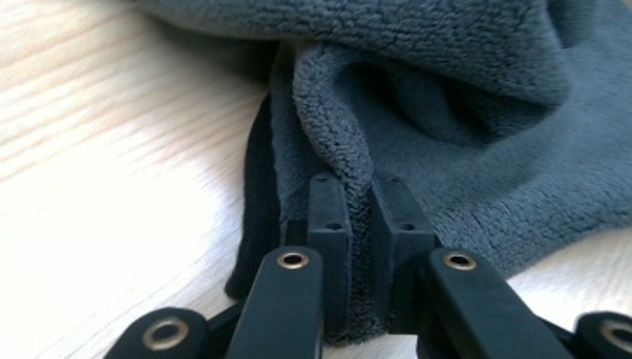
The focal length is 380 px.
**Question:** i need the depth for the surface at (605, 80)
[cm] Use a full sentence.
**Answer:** Measured from the camera, the surface at (605, 80) is 18.8 cm away.

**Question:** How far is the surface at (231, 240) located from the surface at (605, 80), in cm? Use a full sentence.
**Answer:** The actual distance between the surface at (231, 240) and the surface at (605, 80) is close to 19.9 cm.

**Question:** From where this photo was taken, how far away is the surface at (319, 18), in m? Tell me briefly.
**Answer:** The surface at (319, 18) is at a depth of 0.093 m.

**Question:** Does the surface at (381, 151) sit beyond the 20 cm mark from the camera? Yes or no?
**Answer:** No

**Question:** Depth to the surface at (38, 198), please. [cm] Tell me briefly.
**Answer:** The surface at (38, 198) sits 11.0 cm from the camera.

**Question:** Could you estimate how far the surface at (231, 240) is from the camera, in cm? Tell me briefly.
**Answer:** The surface at (231, 240) sits 10.9 cm from the camera.

